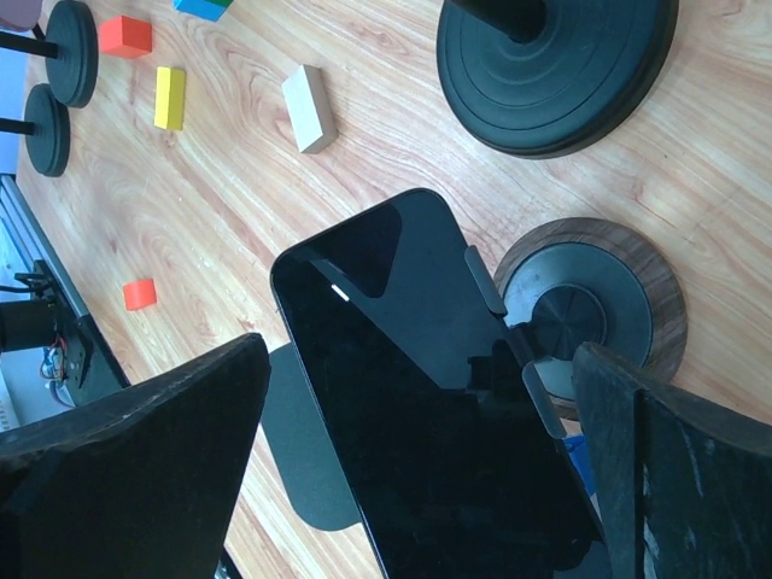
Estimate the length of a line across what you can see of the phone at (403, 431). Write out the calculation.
Actual size ≈ 6.6 cm
Edges: (340, 461), (520, 378)
Size in the image = sqrt((520 - 340)^2 + (461 - 378)^2) = 198 px
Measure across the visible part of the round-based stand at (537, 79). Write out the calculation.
Actual size ≈ 10.1 cm
Edges: (440, 79), (655, 79)
Size in the image = 655 - 440 = 215 px
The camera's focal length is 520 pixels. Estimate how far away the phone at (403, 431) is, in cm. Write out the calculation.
Depth = focal length * actual size / size in the image = 520 * 6.6 / 198 = 17.3 cm
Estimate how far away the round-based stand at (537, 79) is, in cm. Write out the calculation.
Depth = focal length * actual size / size in the image = 520 * 10.1 / 215 = 24.4 cm
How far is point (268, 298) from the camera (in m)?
0.390
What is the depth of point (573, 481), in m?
0.164
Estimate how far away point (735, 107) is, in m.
0.195
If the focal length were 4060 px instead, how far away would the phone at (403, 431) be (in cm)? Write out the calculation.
Depth = focal length * actual size / size in the image = 4060 * 6.6 / 198 = 135.3 cm
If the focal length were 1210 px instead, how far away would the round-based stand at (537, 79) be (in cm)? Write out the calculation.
Depth = focal length * actual size / size in the image = 1210 * 10.1 / 215 = 56.8 cm
